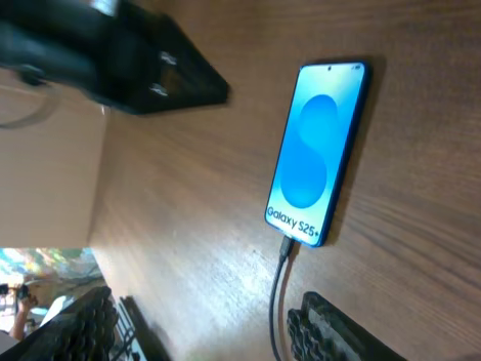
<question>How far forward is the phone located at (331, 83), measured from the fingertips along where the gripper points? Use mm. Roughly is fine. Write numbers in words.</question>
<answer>two hundred twenty-six millimetres</answer>
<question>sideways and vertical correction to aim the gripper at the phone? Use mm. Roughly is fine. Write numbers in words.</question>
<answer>one hundred six millimetres to the right; thirty-one millimetres up</answer>
